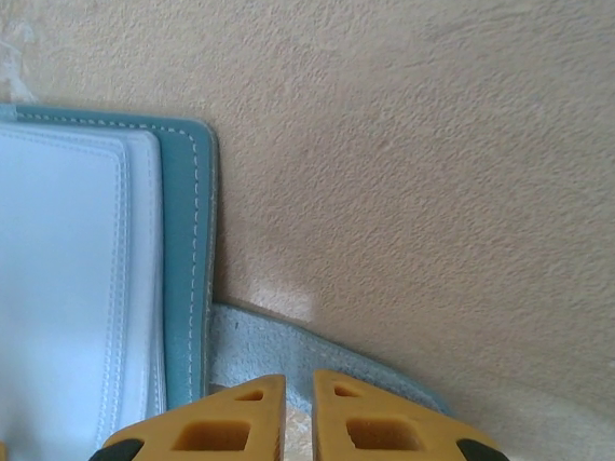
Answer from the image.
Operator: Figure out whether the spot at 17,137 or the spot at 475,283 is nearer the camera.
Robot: The spot at 475,283.
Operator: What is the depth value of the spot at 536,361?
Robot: 75 mm.
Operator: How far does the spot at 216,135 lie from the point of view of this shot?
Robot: 86 mm.
